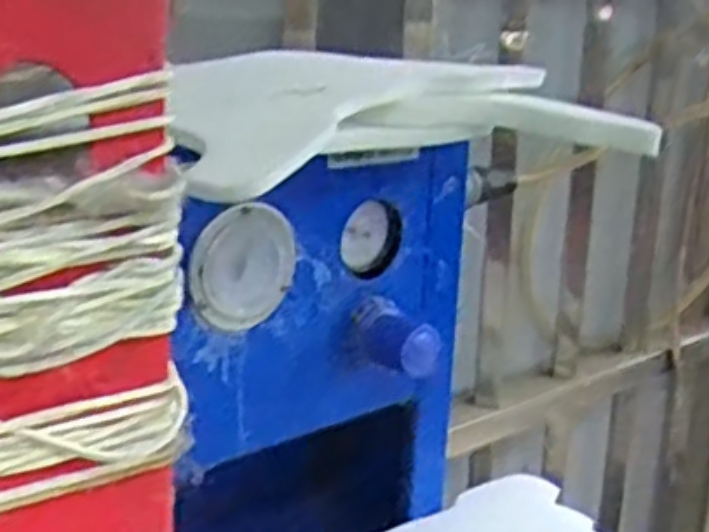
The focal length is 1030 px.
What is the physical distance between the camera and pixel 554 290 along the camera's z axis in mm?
921

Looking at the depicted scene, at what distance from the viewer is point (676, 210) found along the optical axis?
37.83 inches

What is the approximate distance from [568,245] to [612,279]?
7.9cm

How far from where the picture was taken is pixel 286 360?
498 millimetres

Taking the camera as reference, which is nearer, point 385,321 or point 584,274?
point 385,321

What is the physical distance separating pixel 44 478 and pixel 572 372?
2.592ft

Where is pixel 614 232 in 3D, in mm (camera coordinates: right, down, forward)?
(231, -29, 927)

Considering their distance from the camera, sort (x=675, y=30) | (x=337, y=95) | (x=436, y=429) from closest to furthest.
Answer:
1. (x=337, y=95)
2. (x=436, y=429)
3. (x=675, y=30)

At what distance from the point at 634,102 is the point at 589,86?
0.381 feet

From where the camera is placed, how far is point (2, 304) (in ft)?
0.581

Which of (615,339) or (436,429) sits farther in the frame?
(615,339)

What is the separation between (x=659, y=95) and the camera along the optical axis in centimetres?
90.5

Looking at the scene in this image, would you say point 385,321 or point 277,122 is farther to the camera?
point 385,321

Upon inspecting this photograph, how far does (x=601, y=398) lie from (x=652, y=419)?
9.1 centimetres

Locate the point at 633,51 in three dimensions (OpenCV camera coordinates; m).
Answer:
(0.250, -0.192, 0.935)

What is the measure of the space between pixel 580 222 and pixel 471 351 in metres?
0.140

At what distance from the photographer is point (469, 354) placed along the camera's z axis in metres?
0.863

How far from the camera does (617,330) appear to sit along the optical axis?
95.3 cm

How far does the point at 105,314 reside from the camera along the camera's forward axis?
0.189m

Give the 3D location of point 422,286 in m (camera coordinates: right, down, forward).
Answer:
(0.036, 0.011, 0.545)

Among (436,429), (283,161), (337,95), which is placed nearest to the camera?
(283,161)

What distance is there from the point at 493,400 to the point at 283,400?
402 millimetres

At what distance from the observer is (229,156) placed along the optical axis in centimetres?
39.4
